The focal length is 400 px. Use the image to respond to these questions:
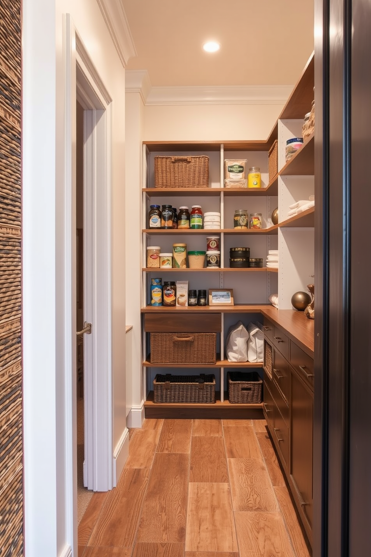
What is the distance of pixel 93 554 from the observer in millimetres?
1695

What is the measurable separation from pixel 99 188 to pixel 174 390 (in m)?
1.82

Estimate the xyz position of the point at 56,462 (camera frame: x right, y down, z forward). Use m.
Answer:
(-0.44, 0.63, 1.35)

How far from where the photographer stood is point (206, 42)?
8.78 feet

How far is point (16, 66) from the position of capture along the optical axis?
1240mm

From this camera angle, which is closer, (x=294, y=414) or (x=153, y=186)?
(x=294, y=414)

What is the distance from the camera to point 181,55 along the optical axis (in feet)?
9.31

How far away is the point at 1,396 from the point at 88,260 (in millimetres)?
1096

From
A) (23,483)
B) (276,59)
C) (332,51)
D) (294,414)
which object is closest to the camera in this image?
(332,51)

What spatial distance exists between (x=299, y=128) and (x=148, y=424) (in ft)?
8.32

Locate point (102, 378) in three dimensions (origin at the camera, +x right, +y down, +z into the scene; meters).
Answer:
(-0.45, 0.54, 2.14)

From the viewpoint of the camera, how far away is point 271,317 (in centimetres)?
260

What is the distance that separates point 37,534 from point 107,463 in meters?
0.86

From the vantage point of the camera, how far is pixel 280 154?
291 centimetres

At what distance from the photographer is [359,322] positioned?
0.63 meters

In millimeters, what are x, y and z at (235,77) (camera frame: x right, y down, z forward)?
(403, -1628, 3235)

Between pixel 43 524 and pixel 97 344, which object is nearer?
pixel 43 524

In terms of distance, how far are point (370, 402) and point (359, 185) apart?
1.10ft

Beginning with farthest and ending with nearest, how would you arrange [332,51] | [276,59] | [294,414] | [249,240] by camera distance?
1. [249,240]
2. [276,59]
3. [294,414]
4. [332,51]

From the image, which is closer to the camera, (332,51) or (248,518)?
(332,51)

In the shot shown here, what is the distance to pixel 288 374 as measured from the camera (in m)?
2.10

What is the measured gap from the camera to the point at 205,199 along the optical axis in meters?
3.60

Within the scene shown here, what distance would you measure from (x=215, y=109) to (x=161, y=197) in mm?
896
